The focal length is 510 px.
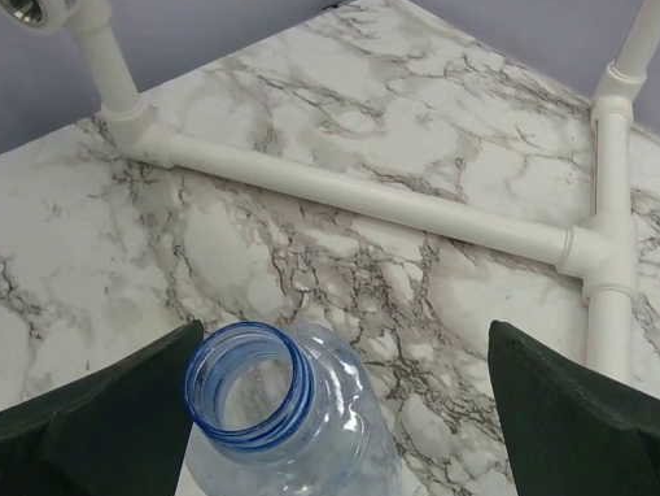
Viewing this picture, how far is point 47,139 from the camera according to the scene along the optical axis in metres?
0.442

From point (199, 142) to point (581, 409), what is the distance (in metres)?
0.364

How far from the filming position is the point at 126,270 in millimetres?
359

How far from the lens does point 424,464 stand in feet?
0.902

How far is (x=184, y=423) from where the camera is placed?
0.433 feet

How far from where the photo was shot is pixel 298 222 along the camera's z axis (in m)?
0.383

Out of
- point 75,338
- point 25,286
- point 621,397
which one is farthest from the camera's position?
point 25,286

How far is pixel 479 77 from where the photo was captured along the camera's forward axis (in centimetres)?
49.1

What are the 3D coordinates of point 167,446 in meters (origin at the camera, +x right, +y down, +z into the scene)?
(-0.039, 0.048, 0.123)

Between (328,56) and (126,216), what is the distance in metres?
0.256

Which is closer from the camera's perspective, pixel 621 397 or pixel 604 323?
pixel 621 397

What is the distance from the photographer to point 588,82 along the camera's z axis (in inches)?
18.51

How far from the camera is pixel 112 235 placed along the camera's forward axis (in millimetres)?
378

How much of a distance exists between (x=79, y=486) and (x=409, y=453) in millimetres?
224

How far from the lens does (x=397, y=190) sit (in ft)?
1.193

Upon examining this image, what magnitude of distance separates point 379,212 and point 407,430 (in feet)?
0.505

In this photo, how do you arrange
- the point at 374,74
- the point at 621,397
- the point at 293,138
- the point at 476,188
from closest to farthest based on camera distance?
the point at 621,397
the point at 476,188
the point at 293,138
the point at 374,74

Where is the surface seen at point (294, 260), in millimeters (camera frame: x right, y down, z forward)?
(-24, 9, 362)

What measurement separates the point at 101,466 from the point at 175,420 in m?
0.034

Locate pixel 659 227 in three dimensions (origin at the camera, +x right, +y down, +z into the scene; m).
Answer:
(0.254, -0.016, 0.374)

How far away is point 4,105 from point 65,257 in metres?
0.171

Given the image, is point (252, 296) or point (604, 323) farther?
point (252, 296)

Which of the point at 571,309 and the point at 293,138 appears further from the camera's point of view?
the point at 293,138
